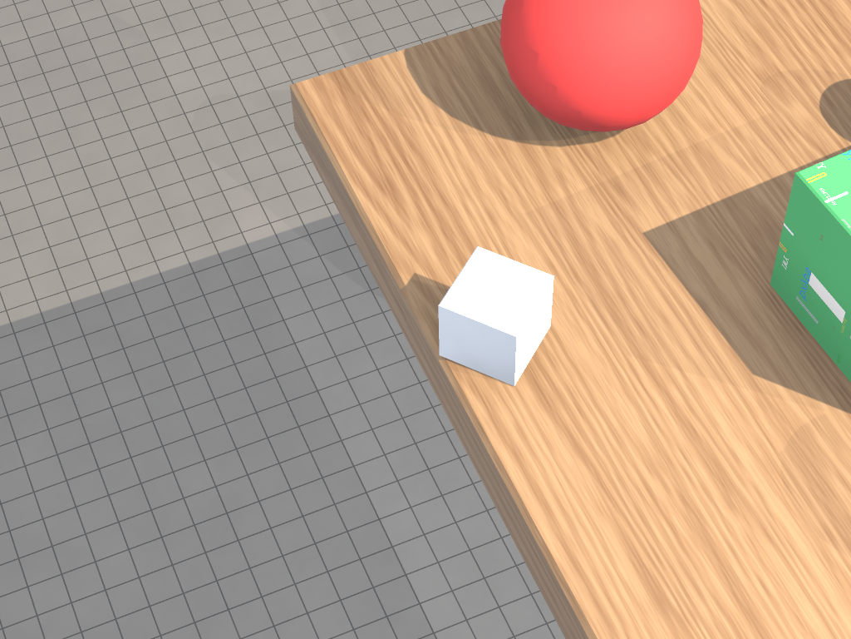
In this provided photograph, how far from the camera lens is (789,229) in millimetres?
609

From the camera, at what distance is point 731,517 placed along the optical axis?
0.579 metres

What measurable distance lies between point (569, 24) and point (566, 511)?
0.183m

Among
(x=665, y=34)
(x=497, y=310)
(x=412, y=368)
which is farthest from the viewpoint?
(x=412, y=368)

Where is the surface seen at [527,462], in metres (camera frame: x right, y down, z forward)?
(0.035, 0.049, 0.594)

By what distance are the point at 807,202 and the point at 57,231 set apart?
1.367 metres

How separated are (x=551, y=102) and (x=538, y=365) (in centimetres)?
10.7

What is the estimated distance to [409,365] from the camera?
1732mm

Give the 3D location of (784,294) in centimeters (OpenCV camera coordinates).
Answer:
(13.3, -0.9, 63.1)

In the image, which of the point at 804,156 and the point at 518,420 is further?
the point at 804,156

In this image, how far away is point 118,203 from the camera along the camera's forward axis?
73.71 inches

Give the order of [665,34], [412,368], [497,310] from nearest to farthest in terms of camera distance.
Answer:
[497,310] → [665,34] → [412,368]

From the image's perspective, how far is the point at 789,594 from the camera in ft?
1.840

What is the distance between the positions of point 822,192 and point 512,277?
11.1cm

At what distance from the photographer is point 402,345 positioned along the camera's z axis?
174.7cm

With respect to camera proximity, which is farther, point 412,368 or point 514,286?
point 412,368

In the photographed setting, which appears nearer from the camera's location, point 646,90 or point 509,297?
point 509,297

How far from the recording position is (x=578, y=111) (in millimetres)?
654

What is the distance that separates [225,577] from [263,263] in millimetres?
376

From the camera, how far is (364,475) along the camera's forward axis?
1653mm

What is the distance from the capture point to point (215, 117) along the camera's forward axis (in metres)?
1.949

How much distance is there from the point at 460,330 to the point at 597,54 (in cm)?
11.9

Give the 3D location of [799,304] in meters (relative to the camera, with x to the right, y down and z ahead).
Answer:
(0.136, -0.006, 0.623)
